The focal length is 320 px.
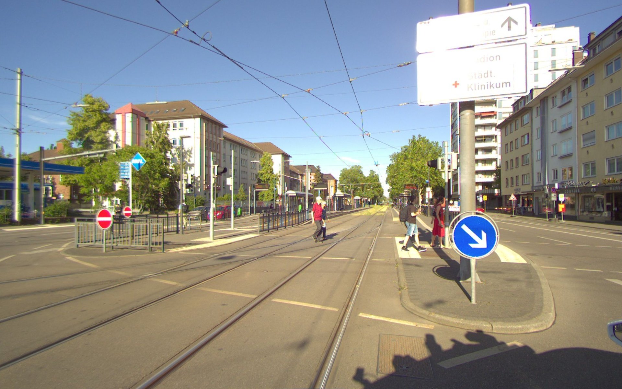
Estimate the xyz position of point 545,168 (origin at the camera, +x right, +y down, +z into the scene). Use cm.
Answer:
(2829, -329, 3887)

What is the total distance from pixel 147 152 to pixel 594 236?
49670mm

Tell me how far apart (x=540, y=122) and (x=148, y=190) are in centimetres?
5652

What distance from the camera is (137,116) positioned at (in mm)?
58706

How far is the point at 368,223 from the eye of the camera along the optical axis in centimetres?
2030

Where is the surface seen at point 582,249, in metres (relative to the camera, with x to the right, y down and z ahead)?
(8.47, 1.59, 10.05)

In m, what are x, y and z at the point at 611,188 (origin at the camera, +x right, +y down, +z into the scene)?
(26.82, -0.69, 28.72)

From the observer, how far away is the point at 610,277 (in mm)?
6161

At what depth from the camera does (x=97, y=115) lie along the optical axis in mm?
55097

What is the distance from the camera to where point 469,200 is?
72.2 m

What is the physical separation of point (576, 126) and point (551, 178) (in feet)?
23.4

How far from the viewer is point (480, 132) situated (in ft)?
259

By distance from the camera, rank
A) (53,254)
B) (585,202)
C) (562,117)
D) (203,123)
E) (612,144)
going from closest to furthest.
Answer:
1. (53,254)
2. (612,144)
3. (585,202)
4. (562,117)
5. (203,123)

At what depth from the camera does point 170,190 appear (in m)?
55.3

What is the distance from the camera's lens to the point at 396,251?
29.8ft

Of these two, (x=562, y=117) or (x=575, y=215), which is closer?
(x=575, y=215)

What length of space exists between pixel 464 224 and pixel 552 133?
42096mm

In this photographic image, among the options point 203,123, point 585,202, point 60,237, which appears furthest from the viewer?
point 203,123

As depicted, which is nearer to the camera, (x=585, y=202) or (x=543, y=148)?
(x=585, y=202)

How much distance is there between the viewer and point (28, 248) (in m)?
10.4

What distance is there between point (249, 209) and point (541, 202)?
36.4m

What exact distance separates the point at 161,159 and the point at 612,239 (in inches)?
1893

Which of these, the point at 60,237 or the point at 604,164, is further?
the point at 604,164
